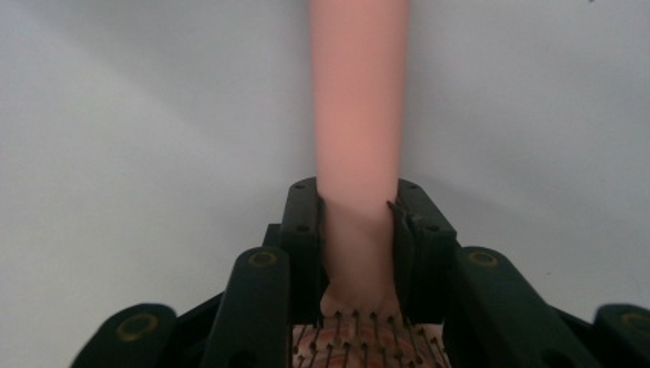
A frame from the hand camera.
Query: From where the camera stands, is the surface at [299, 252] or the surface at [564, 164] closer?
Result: the surface at [299, 252]
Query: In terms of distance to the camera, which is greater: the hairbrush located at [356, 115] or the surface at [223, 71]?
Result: the surface at [223, 71]
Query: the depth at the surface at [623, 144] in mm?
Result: about 101 millimetres
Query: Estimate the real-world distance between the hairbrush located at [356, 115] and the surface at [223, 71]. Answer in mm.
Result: about 62 millimetres
